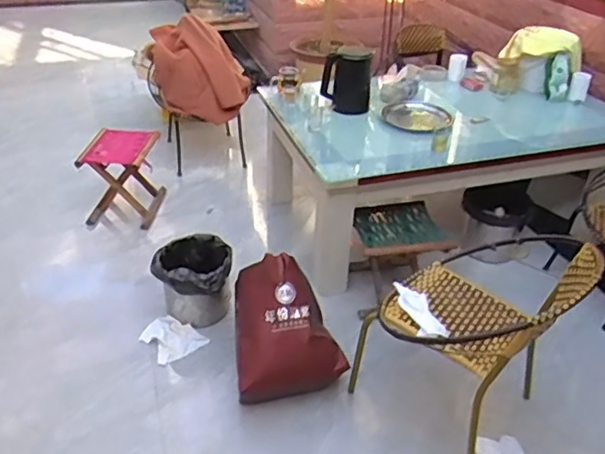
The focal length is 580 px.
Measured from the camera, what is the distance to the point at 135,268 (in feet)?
7.67

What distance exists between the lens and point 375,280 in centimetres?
211.4

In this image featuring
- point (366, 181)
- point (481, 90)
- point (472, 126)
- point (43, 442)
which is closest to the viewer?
point (43, 442)

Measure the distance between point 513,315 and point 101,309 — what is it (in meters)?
1.40

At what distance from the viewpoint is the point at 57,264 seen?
2.27m

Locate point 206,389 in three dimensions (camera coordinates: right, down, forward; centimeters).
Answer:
(-28.3, 47.6, 170.1)

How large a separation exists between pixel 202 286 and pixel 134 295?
1.666 ft

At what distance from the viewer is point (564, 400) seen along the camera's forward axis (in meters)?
1.71

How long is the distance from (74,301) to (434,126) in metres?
1.49

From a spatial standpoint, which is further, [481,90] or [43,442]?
[481,90]

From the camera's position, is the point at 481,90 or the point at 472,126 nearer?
the point at 472,126

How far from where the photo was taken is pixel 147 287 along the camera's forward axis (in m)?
2.22

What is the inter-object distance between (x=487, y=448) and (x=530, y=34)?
1613 mm

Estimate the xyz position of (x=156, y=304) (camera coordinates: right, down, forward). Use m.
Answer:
(-0.528, 0.278, 2.077)

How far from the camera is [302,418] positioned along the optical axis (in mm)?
1633

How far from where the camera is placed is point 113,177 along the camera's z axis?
7.827ft

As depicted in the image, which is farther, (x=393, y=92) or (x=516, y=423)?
(x=393, y=92)

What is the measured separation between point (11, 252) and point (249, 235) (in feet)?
3.32

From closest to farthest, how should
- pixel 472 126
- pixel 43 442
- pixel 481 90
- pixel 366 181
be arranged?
pixel 43 442 → pixel 366 181 → pixel 472 126 → pixel 481 90

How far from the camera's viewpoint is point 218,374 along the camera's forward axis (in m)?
1.74

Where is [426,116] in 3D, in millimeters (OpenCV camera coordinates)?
(456, -407, 2118)

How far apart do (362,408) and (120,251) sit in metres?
1.23

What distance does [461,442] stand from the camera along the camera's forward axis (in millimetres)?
1594
